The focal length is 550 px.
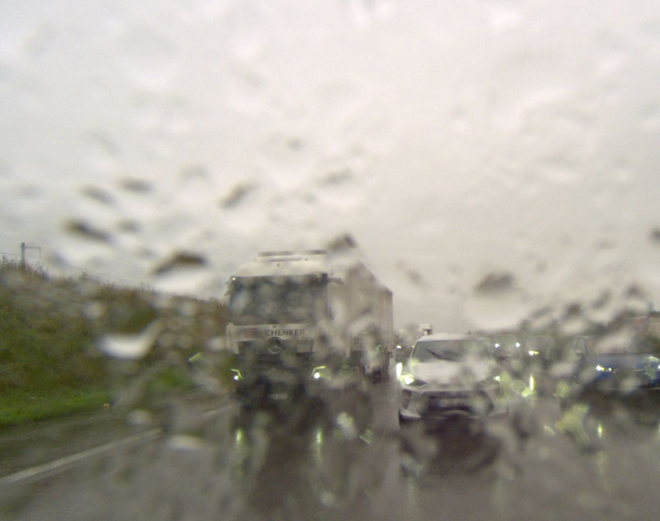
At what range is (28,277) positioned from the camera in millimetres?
26390

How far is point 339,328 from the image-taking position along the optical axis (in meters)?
13.9

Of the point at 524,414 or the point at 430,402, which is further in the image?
the point at 524,414

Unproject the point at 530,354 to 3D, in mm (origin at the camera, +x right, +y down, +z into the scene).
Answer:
(9451, 4295, 24274)

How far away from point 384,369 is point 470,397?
15.0 metres

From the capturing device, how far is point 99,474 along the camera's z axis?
7759 mm

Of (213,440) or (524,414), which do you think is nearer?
(213,440)

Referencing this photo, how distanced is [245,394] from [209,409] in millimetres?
2001

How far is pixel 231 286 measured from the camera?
1368cm

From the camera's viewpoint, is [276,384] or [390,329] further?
[390,329]

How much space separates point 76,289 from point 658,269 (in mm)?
46874

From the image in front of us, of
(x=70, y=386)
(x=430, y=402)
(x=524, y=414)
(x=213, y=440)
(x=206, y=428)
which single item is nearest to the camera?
(x=430, y=402)

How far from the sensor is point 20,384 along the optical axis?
17681 mm

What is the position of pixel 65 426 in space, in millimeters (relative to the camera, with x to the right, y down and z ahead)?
(-5944, 3934, 13841)

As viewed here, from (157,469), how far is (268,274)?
643cm

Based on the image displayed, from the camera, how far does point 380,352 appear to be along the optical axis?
21.9m

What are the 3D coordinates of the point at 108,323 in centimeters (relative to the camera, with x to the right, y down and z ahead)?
(-893, 283, 2532)

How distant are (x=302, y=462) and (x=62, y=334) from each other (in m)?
18.0

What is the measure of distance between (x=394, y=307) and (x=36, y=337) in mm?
15174

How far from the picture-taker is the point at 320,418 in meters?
12.4

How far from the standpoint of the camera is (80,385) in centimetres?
2000

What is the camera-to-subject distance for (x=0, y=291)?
24387 millimetres

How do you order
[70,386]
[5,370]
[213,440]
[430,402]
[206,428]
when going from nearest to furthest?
1. [430,402]
2. [213,440]
3. [206,428]
4. [5,370]
5. [70,386]
